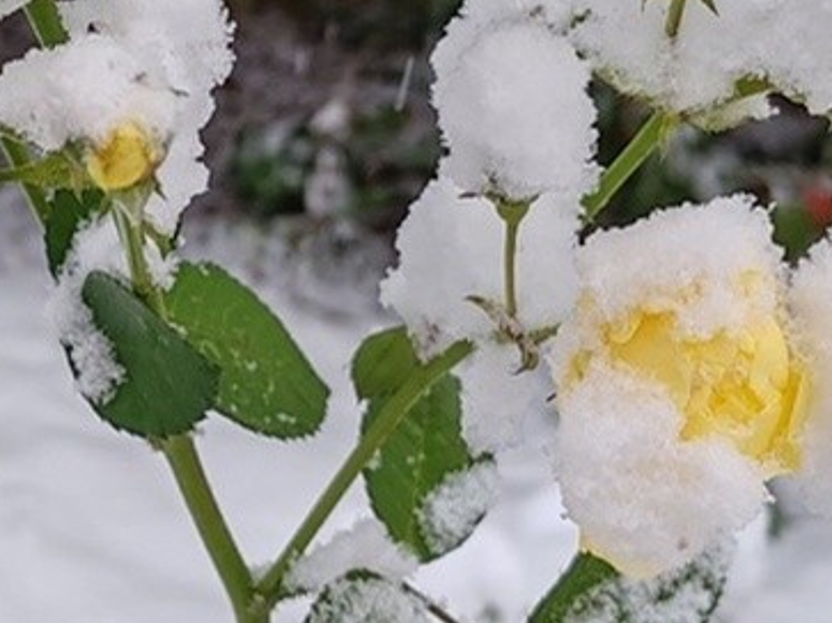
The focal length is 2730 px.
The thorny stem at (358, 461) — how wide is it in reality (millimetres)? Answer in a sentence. In reality, the thorny stem at (358, 461) is 5 mm wide.
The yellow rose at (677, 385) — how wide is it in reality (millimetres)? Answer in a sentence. In reality, the yellow rose at (677, 385) is 41 mm wide.
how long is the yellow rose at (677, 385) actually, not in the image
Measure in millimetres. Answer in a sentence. The estimate for the length of the yellow rose at (677, 385) is 59 mm.
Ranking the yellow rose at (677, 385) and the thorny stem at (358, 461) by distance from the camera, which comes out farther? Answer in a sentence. In terms of distance to the camera, between the yellow rose at (677, 385) and the thorny stem at (358, 461) the larger belongs to the thorny stem.
